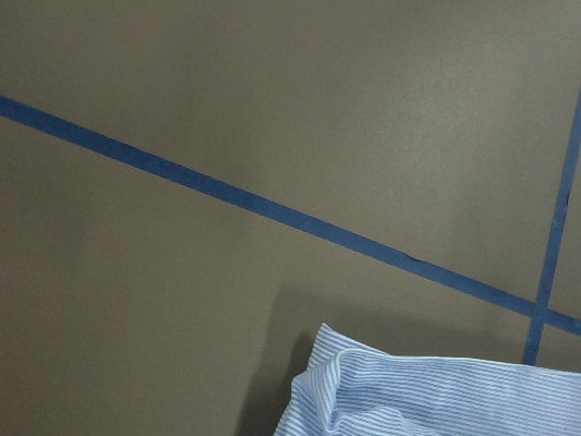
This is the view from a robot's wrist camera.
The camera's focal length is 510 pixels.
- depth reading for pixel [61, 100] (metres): 0.268
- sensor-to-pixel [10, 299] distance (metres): 0.252
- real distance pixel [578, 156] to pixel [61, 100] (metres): 0.327
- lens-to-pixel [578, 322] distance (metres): 0.329
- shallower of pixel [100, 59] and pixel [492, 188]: pixel [100, 59]
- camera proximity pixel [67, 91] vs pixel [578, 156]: pixel [67, 91]
